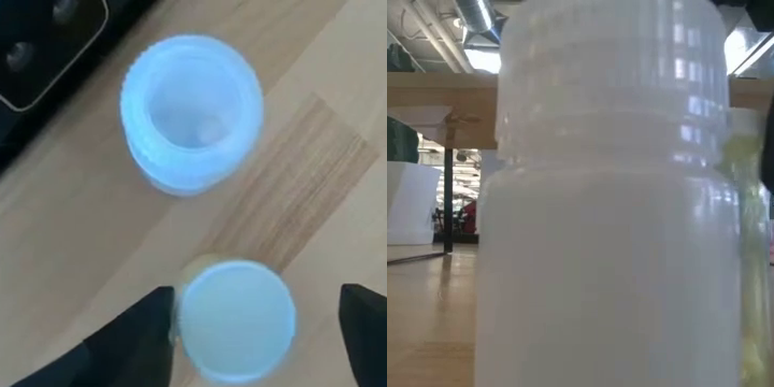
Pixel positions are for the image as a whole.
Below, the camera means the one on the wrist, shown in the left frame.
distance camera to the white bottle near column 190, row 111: 8.9 centimeters
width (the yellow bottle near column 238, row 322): 2.5 centimeters
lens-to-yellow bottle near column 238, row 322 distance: 9.1 centimeters
